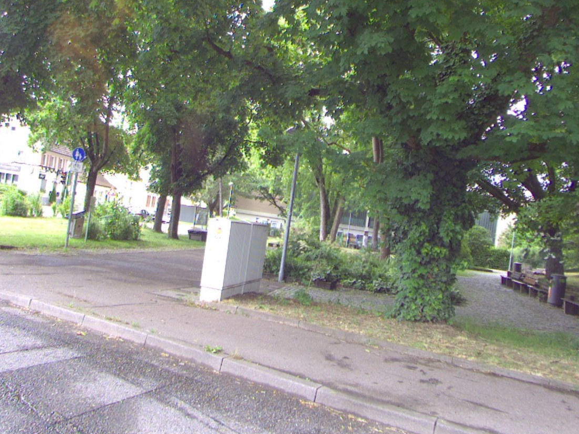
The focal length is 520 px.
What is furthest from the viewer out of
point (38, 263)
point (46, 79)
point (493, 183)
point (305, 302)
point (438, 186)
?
point (493, 183)

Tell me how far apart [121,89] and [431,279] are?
1972 centimetres

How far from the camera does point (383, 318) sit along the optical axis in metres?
8.94

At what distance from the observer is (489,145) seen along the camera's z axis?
288 inches

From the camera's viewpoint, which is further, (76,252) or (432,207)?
(76,252)

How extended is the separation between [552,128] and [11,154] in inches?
2404

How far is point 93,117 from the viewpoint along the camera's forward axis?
12.1 meters

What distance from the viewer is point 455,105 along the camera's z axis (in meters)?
6.33

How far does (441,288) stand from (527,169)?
225 centimetres

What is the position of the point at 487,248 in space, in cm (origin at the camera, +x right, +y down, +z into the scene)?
(1637, 256, 4455)

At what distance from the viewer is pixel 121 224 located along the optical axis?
21268 millimetres

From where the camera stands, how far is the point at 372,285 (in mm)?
15257

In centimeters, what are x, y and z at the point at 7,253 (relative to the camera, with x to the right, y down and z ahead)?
(-669, 84, 1193)

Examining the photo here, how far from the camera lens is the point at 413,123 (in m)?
7.30

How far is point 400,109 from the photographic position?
7.07 metres

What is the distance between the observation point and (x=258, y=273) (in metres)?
10.1

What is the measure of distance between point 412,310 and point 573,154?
11.2 feet

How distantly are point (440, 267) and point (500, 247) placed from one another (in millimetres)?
49383

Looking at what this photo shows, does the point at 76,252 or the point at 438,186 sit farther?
the point at 76,252

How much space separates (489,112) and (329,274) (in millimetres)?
7502

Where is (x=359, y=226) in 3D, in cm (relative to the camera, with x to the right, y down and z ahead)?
(906, 123, 6938)

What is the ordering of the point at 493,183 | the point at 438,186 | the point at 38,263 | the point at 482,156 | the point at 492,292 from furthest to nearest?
the point at 493,183 → the point at 492,292 → the point at 38,263 → the point at 438,186 → the point at 482,156

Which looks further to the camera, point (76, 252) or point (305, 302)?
point (76, 252)
